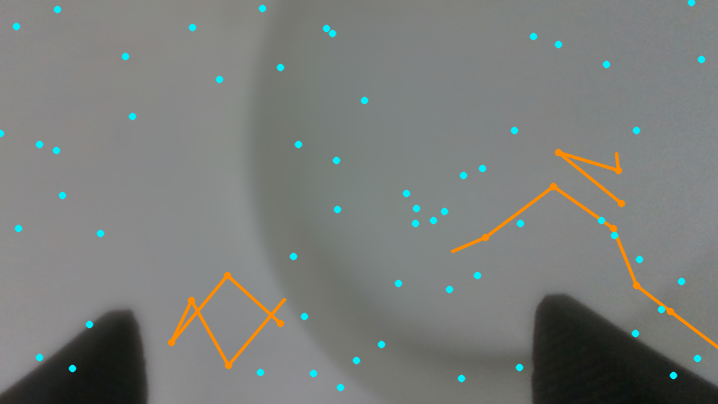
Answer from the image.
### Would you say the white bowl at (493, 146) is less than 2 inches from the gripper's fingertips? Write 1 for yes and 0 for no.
0

